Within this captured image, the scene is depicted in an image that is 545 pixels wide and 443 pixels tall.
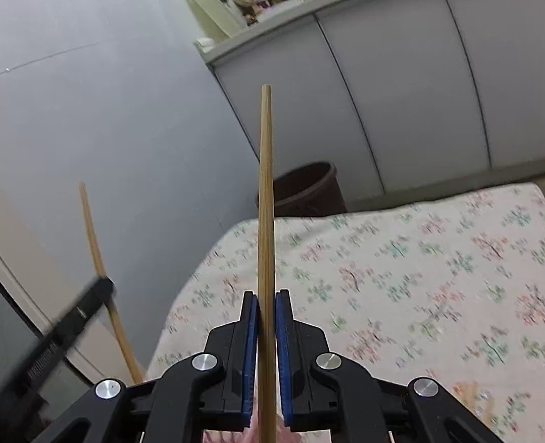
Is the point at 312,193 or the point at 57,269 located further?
the point at 312,193

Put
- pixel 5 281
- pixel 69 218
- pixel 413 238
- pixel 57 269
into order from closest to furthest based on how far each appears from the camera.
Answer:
pixel 5 281 → pixel 57 269 → pixel 413 238 → pixel 69 218

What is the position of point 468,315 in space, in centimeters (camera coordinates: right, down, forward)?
(21.8, 10.4, 28.4)

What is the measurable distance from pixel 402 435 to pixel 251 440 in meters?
0.171

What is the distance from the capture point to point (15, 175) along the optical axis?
0.400 metres

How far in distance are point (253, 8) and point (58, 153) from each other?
1.234 m

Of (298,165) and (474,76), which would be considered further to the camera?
(298,165)

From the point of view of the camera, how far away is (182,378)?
0.231 ft

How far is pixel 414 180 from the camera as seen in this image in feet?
3.197

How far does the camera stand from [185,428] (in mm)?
55

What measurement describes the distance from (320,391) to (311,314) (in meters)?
0.343

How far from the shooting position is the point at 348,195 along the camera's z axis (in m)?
1.092

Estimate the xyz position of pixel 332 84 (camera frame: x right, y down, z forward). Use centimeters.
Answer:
(18.6, -42.6, 88.8)

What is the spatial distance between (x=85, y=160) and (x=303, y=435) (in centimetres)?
60.0

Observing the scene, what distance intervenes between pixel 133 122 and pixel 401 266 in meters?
0.643

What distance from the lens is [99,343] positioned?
1.221 feet

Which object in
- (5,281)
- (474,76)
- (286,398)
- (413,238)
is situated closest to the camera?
(286,398)

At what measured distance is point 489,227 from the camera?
0.366m

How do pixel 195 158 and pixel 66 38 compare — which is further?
pixel 195 158

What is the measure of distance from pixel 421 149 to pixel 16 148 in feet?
3.510

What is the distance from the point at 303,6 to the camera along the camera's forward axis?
2.506 ft

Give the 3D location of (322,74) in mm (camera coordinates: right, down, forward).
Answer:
(156, -455, 880)

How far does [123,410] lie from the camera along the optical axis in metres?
0.060
